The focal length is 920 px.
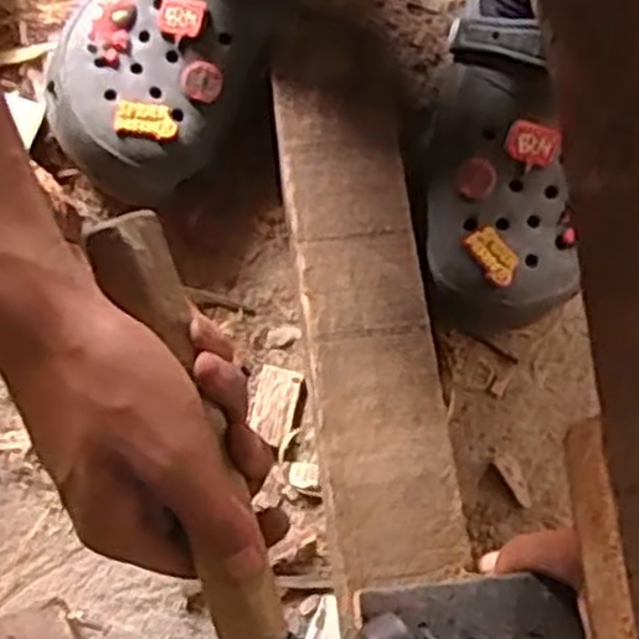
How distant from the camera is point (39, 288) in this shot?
0.293 m

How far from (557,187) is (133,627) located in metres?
0.315

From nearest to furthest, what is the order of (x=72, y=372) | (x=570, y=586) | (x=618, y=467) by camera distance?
(x=618, y=467)
(x=72, y=372)
(x=570, y=586)

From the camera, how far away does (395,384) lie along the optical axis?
45.2cm

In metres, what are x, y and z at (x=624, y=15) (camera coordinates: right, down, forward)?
(0.045, -0.045, 0.141)

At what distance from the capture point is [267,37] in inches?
20.11

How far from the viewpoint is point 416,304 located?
1.535 ft

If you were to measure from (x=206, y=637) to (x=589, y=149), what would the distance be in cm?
35.7

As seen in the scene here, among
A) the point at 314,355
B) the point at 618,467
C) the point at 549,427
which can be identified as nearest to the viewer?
the point at 618,467

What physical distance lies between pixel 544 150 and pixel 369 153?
9.0 cm

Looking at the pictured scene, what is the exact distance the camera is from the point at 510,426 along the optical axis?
1.638 feet

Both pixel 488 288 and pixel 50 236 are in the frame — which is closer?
pixel 50 236

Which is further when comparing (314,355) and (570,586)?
(314,355)

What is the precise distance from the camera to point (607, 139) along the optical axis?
0.149 meters

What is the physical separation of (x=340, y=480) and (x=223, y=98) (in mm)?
214

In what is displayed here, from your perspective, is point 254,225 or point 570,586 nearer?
point 570,586

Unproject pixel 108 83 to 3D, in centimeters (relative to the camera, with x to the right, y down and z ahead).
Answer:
(-11.0, -12.2, 48.6)

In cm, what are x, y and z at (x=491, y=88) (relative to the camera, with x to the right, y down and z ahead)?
(9.0, -12.0, 49.2)

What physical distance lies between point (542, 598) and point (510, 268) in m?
0.165

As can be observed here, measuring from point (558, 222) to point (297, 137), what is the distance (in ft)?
0.477

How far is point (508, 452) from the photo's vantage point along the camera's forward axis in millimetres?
491

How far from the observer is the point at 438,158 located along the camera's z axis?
0.513 metres

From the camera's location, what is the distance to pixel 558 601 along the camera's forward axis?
400 mm
